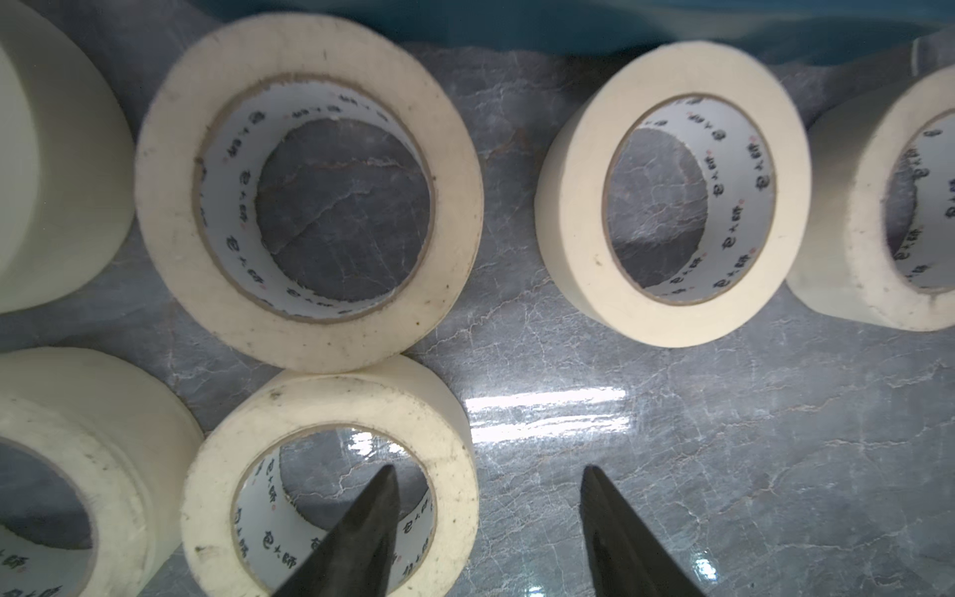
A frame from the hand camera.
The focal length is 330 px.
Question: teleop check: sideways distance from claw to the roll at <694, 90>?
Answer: Right: 8.3 cm

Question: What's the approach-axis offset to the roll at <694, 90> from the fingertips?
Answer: 8.9 cm

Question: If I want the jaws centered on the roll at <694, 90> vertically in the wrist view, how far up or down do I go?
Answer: Up: 9.6 cm

